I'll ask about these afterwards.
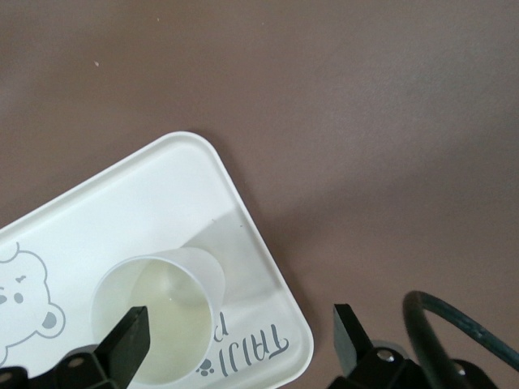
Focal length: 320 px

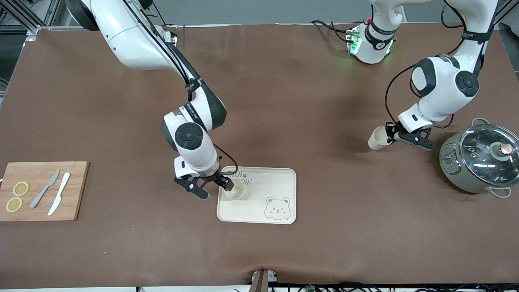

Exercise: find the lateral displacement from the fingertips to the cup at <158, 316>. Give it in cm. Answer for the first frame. 6.7 cm left.
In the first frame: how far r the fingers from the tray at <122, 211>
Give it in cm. About 15.7 cm from the tray at <122, 211>.
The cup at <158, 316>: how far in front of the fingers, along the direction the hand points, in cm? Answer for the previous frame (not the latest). The cup at <158, 316>: 7.2 cm.
